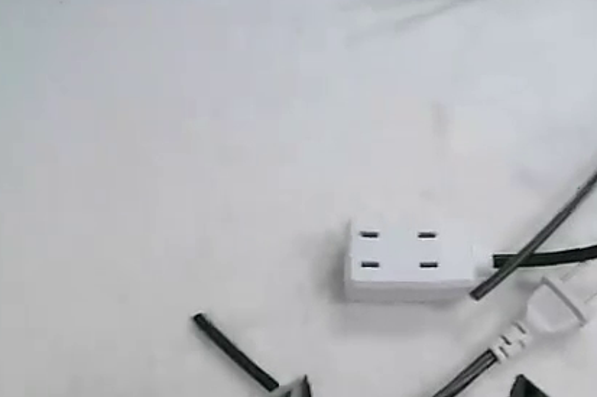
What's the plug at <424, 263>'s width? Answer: around 2.9 cm
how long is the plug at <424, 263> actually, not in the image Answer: around 6.0 cm
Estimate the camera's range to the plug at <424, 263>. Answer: around 25.3 cm
